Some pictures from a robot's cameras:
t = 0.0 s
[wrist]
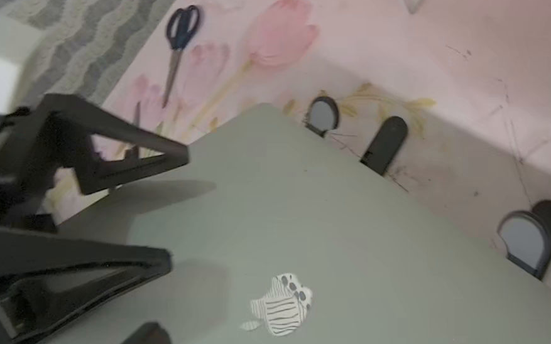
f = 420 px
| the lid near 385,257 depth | 245 millimeters |
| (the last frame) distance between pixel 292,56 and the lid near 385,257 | 361 millimeters |
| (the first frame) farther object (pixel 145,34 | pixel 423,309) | Pixel 145,34 |
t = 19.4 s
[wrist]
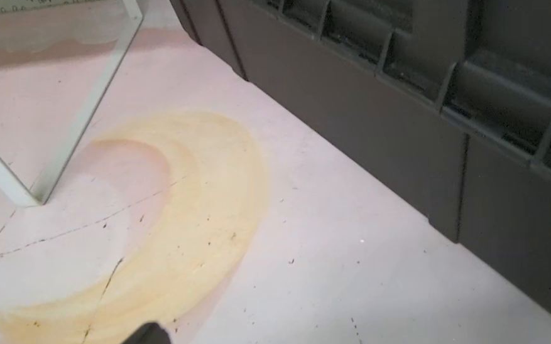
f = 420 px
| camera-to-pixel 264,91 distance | 300 millimeters |
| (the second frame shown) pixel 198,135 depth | 297 millimeters |
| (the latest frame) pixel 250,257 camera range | 228 millimeters |
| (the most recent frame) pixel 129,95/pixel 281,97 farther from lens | Pixel 129,95 |
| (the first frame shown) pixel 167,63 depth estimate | 687 millimeters |
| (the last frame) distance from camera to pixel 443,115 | 121 millimeters |
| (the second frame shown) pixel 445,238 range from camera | 203 millimeters |
